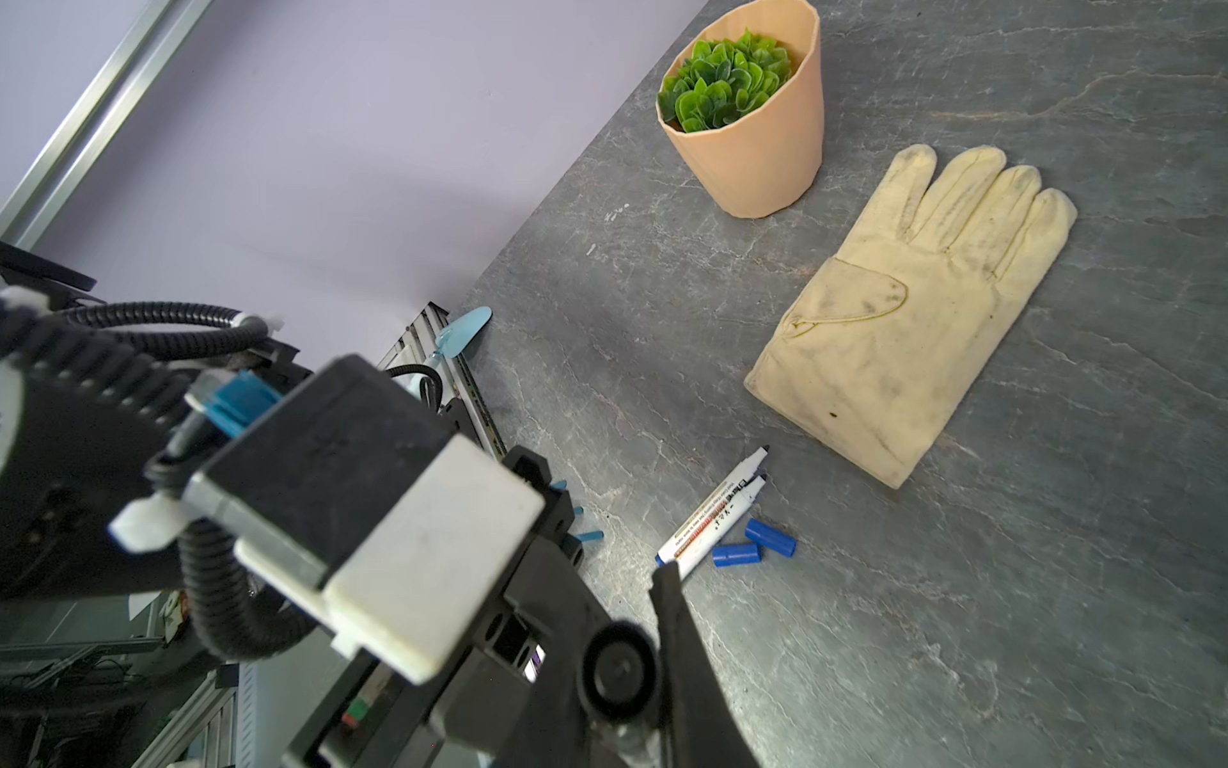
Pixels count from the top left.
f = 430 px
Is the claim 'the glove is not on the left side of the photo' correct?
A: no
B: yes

B

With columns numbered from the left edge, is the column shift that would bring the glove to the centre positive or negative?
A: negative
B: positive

A

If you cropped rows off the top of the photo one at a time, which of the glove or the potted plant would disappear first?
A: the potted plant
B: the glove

A

